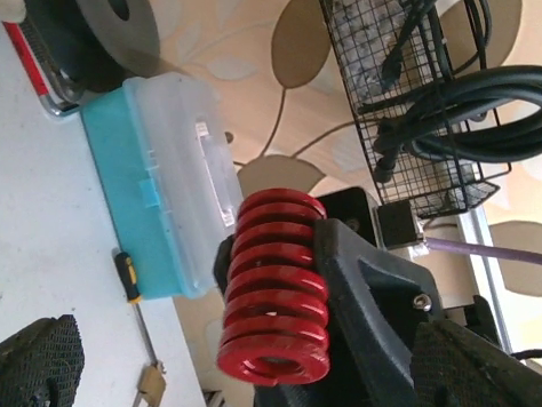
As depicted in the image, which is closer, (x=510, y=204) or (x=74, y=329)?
(x=74, y=329)

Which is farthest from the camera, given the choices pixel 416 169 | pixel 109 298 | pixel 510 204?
pixel 510 204

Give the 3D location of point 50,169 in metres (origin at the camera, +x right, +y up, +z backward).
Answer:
(-0.229, 0.035, -0.450)

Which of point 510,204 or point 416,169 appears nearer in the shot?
point 416,169

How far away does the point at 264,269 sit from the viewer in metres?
0.12

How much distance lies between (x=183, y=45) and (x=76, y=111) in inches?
8.32

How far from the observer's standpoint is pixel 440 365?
8.5cm

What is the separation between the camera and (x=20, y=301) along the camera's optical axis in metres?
0.37

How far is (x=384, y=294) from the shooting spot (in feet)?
0.48

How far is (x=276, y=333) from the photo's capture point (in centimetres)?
10.4

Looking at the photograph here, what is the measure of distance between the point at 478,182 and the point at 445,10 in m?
0.21

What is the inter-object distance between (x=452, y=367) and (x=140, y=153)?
0.47 metres

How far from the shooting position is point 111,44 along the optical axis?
0.50 metres

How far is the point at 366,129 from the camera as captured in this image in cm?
50.2

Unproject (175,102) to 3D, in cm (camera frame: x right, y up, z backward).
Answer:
(-11.0, 11.6, -50.5)

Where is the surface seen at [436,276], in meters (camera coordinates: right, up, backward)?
(0.221, -0.097, -0.611)

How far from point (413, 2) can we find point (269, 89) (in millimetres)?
243

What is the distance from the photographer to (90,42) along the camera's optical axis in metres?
0.52

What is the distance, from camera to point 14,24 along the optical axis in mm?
429

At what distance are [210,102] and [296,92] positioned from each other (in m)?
0.12

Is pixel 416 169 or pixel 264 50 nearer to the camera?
pixel 416 169

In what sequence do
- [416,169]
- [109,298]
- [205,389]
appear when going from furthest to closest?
1. [205,389]
2. [416,169]
3. [109,298]

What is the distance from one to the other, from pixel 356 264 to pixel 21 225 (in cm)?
36.9
